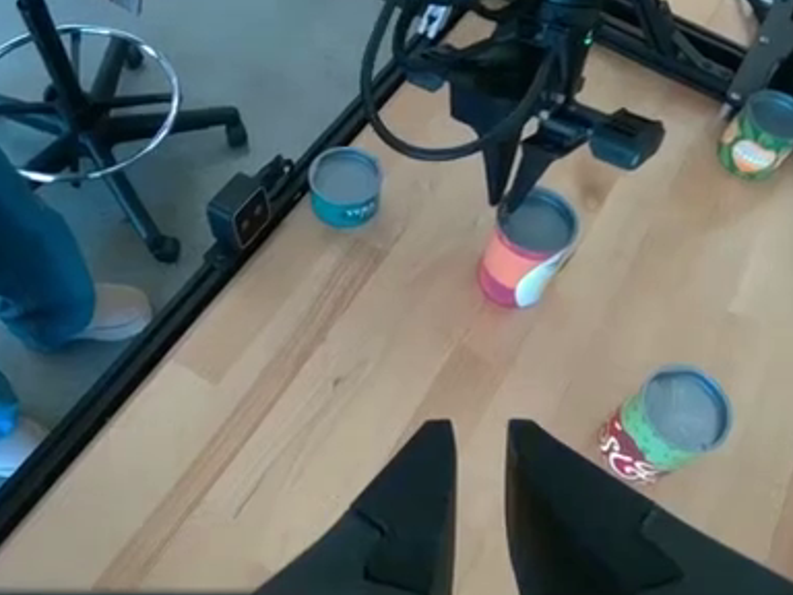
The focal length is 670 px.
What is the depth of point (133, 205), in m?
1.47
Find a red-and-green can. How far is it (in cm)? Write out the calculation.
Location: (670, 422)
Edge pixels: (634, 397), (695, 458)
Apparent span = sqrt((695 - 634)**2 + (458 - 397)**2) = 86 px
Physical span ~ 5.6 cm
Distance from the camera = focal length * physical span / apparent span = 670 * 5.6 / 86 = 43.6 cm
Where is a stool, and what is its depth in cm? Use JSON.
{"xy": [73, 112], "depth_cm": 145.2}
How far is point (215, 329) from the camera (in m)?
0.54
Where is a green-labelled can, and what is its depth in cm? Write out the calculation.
Location: (767, 131)
Edge pixels: (737, 112), (786, 157)
Apparent span = sqrt((786 - 737)**2 + (157 - 112)**2) = 67 px
Physical span ~ 6.3 cm
Distance from the camera = focal length * physical span / apparent span = 670 * 6.3 / 67 = 63.0 cm
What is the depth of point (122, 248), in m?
1.51
